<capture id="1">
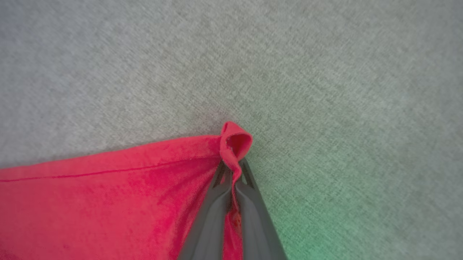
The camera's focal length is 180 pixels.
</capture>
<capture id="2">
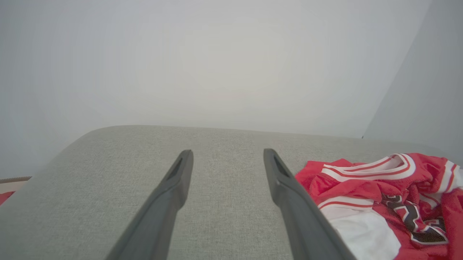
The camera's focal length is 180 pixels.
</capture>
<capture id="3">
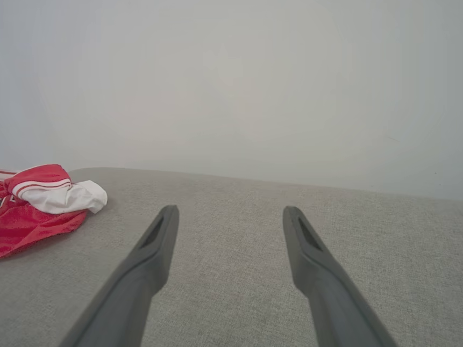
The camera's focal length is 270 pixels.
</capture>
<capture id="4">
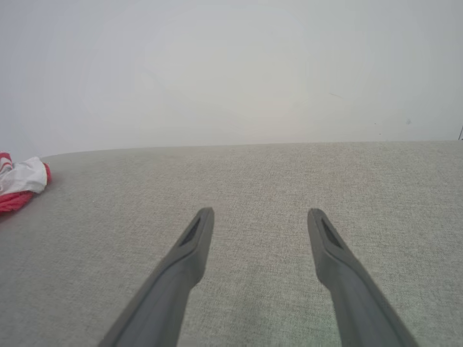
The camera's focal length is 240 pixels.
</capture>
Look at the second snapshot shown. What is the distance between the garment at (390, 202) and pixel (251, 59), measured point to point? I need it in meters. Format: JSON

{"estimate_m": 0.486}

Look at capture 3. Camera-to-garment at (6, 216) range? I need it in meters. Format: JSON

{"estimate_m": 0.328}

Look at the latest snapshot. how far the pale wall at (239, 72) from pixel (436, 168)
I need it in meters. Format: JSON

{"estimate_m": 0.398}

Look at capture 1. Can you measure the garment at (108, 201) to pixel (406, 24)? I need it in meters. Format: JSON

{"estimate_m": 0.185}

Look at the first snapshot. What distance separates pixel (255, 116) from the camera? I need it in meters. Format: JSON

{"estimate_m": 0.091}

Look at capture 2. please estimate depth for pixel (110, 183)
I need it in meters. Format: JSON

{"estimate_m": 0.275}

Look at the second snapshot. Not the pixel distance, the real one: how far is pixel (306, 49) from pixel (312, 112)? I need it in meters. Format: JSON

{"estimate_m": 0.223}

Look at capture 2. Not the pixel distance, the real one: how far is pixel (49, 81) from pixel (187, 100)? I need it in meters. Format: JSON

{"estimate_m": 0.427}

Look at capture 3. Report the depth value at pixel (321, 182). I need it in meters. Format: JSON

{"estimate_m": 0.571}

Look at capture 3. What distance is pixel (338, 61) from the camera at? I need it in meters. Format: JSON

{"estimate_m": 0.472}

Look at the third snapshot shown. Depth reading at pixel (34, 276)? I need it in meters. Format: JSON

{"estimate_m": 0.267}

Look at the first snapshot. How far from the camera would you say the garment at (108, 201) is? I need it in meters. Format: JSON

{"estimate_m": 0.098}

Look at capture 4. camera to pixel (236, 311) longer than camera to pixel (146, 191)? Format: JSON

{"estimate": false}

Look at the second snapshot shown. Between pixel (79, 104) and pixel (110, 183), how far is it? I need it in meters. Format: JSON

{"estimate_m": 0.460}

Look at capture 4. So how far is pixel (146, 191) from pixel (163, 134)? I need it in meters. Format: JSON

{"estimate_m": 0.381}

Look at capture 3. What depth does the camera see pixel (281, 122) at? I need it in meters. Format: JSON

{"estimate_m": 0.551}

